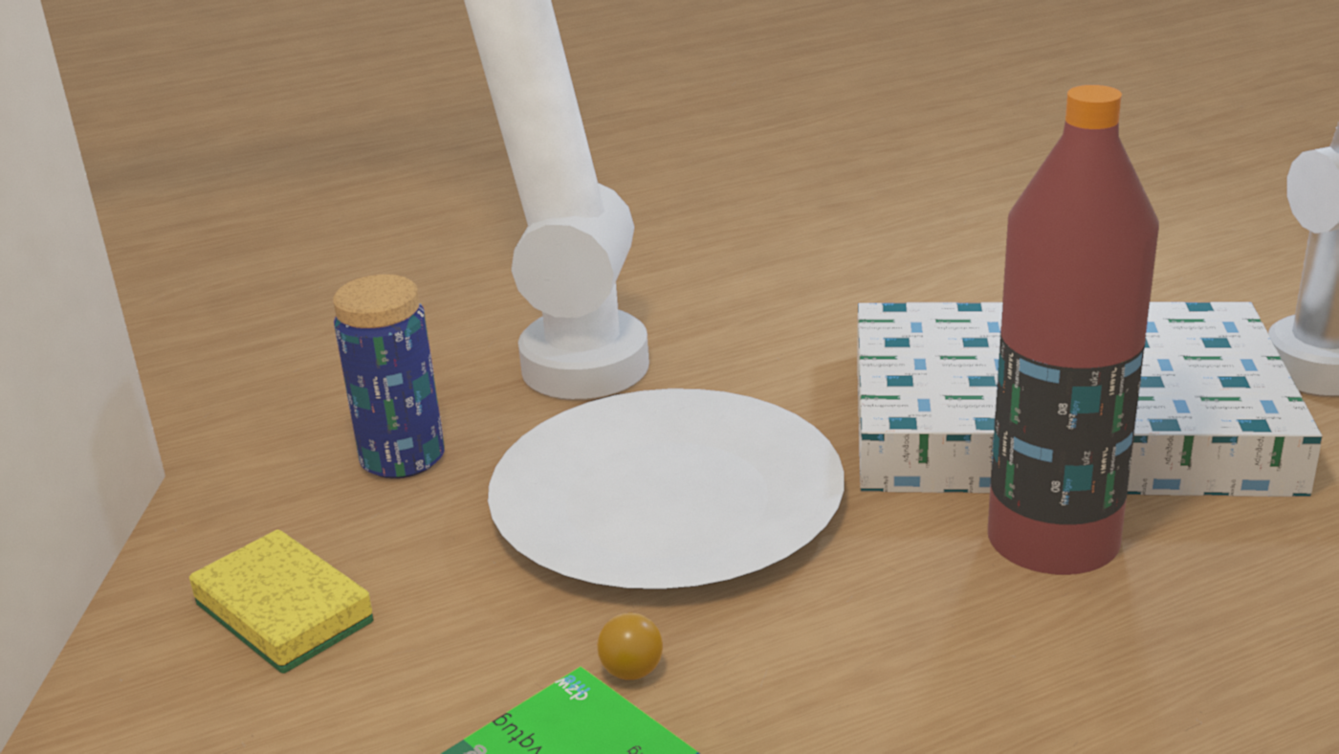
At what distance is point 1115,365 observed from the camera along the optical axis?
0.895 meters

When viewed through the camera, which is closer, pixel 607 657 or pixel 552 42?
pixel 607 657

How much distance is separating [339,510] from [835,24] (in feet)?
4.032

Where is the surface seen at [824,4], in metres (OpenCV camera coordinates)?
(0.224, -0.537, 2.141)

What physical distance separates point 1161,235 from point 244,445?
2.809 ft

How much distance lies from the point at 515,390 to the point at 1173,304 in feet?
1.744

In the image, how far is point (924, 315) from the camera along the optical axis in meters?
1.185

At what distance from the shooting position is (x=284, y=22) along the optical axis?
2206mm

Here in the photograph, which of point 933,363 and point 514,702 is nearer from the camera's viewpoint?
point 514,702

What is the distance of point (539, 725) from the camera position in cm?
80.0

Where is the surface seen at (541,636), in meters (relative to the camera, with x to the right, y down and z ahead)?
(-0.081, 0.165, 0.942)

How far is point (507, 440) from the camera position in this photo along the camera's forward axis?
3.772 ft

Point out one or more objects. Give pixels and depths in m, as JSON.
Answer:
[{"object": "bottle", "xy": [1071, 347], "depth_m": 0.887}, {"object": "jar", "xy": [388, 375], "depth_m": 1.061}]

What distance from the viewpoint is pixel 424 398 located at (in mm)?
1086

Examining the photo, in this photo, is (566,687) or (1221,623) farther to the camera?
(1221,623)

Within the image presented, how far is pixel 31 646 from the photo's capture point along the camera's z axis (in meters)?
0.916

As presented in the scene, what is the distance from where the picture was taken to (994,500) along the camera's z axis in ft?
3.230

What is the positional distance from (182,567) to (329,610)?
0.502 ft
